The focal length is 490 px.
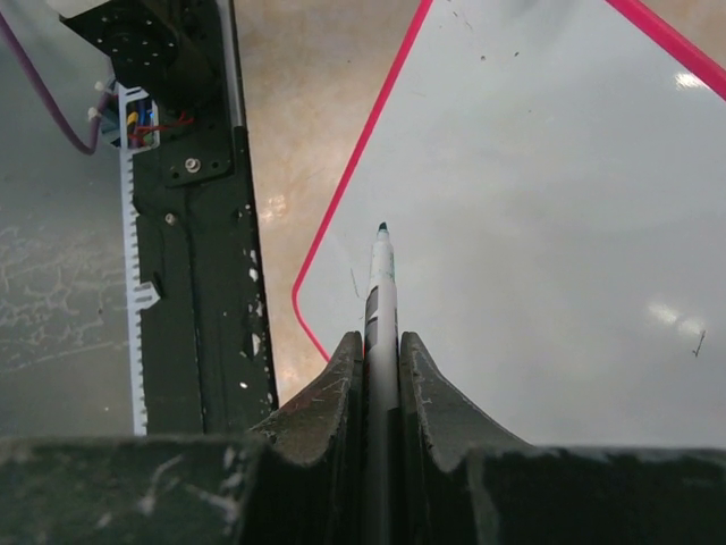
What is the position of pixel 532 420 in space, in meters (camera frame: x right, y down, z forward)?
(0.088, 0.076, 0.246)

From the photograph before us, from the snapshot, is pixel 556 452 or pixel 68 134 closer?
pixel 556 452

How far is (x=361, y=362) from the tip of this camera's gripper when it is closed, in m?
0.039

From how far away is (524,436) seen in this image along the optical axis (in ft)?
0.829

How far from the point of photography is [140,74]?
41.1 cm

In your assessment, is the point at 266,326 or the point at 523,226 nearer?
the point at 523,226

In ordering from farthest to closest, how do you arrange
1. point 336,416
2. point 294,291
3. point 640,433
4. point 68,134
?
point 68,134 > point 294,291 > point 640,433 > point 336,416

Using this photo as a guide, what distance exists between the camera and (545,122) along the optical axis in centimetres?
19.7

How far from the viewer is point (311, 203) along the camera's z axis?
441 mm

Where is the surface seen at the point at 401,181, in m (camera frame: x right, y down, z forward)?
(0.022, -0.051, 0.273)

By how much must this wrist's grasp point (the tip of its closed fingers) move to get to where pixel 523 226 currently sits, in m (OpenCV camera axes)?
(0.066, -0.042, 0.070)

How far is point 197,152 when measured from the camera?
470 mm

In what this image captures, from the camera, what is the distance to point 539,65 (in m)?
0.192

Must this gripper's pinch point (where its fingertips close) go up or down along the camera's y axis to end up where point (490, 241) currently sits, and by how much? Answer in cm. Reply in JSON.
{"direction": "up", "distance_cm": 3.7}

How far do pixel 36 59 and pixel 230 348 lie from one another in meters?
0.398

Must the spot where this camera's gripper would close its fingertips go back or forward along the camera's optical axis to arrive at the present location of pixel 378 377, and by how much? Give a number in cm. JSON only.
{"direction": "back", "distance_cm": 4.1}

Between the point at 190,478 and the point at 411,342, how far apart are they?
9.4 centimetres

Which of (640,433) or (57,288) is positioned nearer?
(640,433)

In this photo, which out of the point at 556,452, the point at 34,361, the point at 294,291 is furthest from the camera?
the point at 34,361

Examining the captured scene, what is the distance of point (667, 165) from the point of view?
16.5cm

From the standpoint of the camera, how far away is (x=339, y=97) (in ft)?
1.495

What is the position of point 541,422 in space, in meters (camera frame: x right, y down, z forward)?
(0.091, 0.076, 0.242)

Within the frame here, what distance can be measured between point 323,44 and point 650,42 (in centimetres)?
36.8

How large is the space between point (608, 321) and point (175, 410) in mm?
362

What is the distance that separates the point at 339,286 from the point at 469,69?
0.174m

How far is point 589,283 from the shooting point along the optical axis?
0.201 meters

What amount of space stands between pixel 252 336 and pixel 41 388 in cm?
20.8
